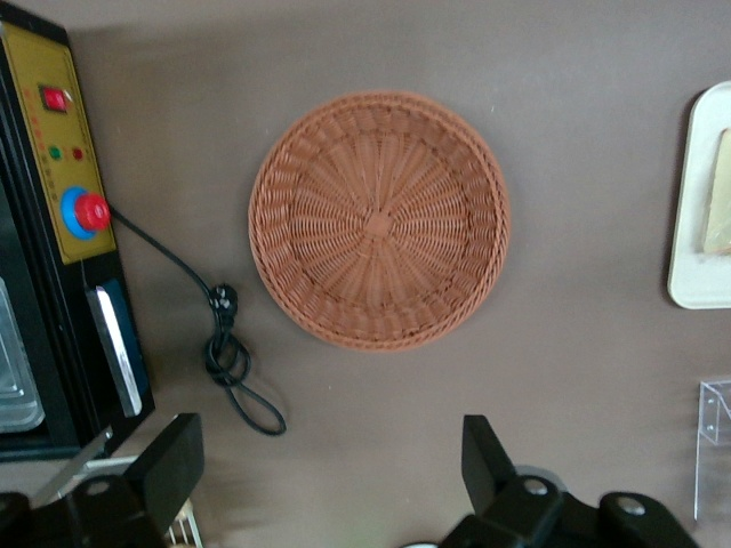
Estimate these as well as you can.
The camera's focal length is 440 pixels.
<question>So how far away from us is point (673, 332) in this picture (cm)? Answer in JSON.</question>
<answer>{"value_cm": 57.4}</answer>
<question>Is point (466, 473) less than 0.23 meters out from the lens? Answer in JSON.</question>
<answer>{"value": true}</answer>
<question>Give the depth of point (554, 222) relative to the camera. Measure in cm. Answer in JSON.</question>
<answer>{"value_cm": 54.3}</answer>
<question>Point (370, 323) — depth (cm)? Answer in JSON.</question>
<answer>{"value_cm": 54.9}</answer>
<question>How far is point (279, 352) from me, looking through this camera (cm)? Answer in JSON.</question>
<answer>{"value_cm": 59.5}</answer>
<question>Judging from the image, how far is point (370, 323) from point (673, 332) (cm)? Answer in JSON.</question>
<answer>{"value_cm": 39.6}</answer>
